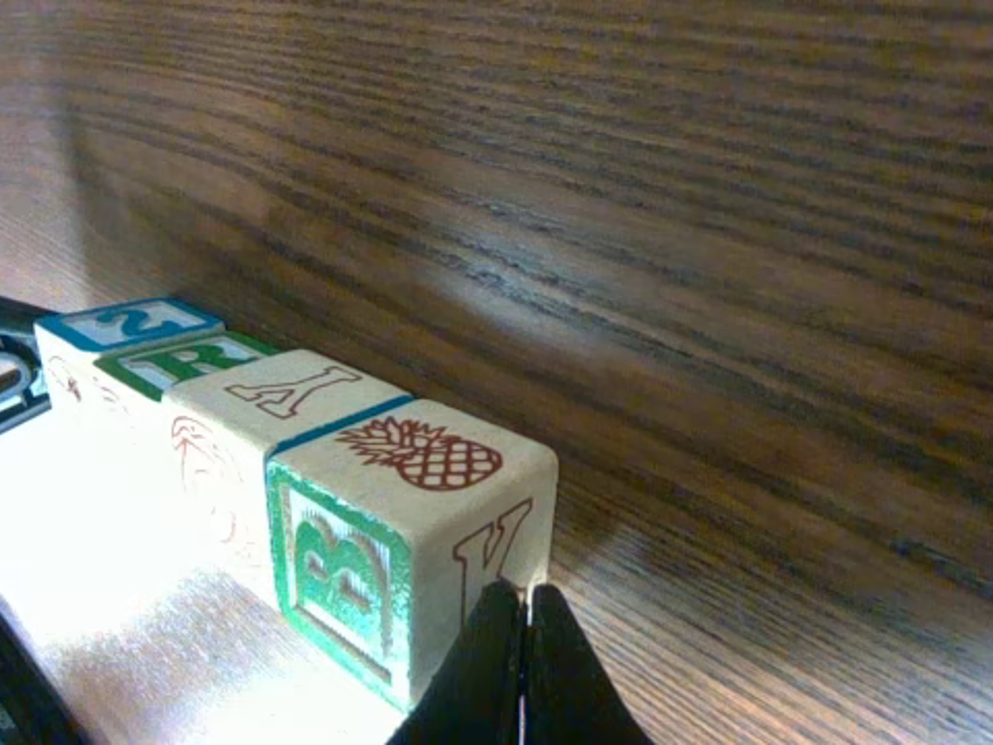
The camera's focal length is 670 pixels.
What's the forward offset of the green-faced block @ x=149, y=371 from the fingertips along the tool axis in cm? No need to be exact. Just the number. 4
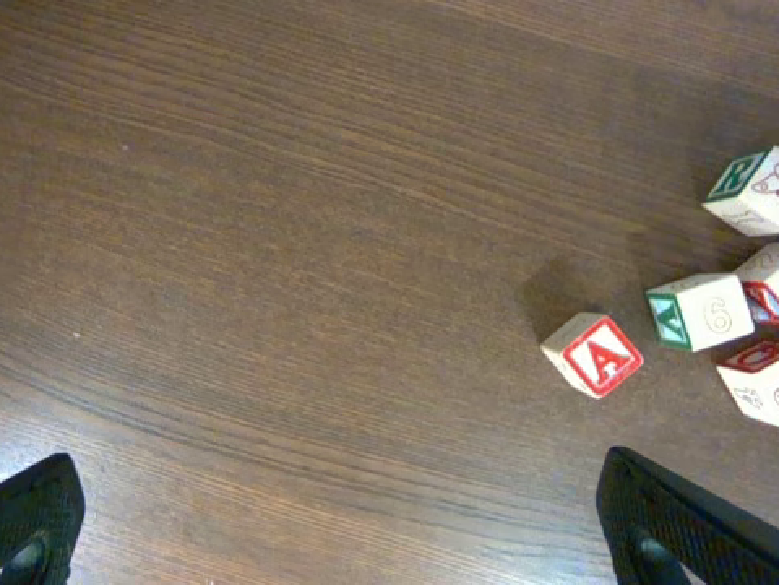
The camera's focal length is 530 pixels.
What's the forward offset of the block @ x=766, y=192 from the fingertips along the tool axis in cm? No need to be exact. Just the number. 17
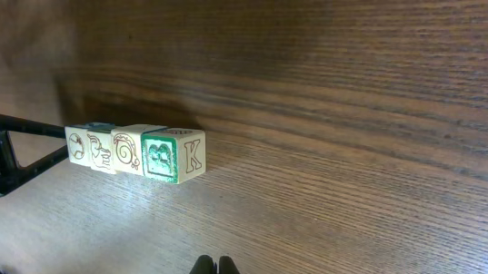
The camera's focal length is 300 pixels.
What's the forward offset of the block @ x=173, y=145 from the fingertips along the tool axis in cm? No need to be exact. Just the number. 9
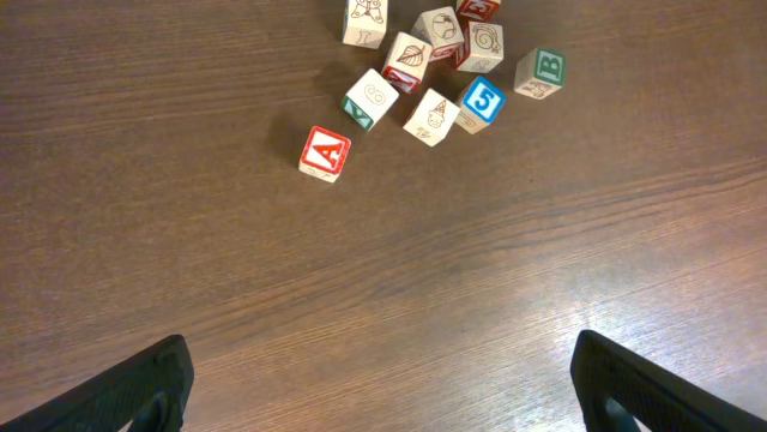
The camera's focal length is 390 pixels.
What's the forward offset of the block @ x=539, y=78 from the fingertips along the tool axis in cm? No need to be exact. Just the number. 28
